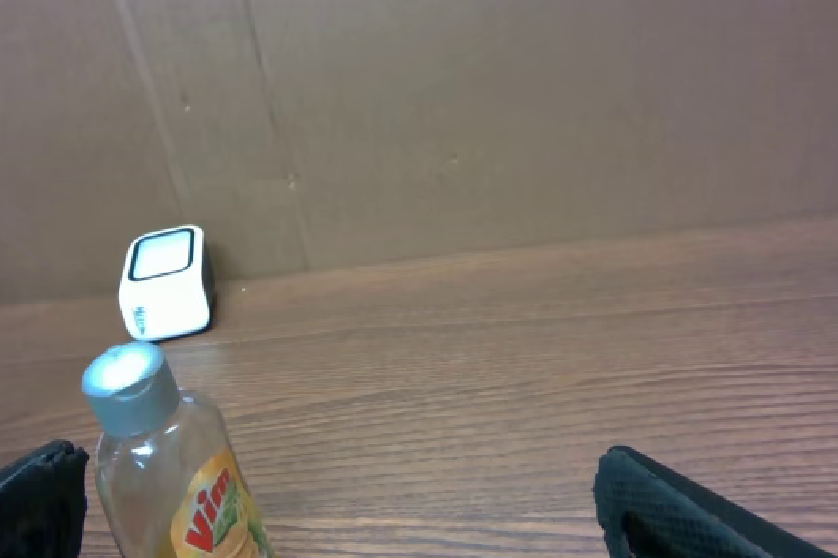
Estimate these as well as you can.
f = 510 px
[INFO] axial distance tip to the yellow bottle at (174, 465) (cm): 8
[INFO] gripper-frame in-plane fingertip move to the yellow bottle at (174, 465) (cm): left: 7; down: 8
